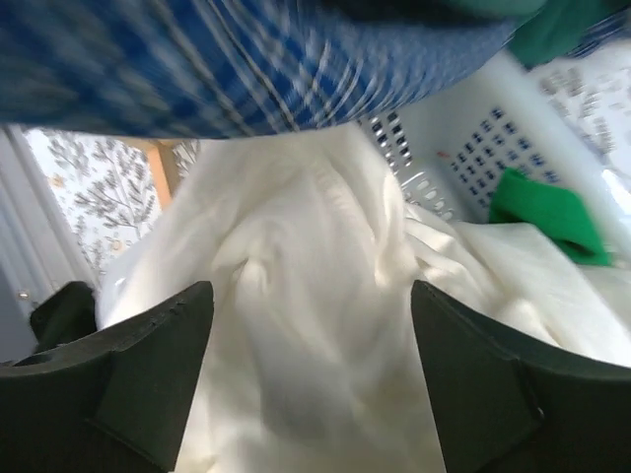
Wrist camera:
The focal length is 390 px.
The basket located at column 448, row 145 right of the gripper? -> Yes
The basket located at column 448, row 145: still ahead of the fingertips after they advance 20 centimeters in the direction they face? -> No
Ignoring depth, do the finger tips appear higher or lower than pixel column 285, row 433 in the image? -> Higher
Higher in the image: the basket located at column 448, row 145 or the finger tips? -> The basket located at column 448, row 145
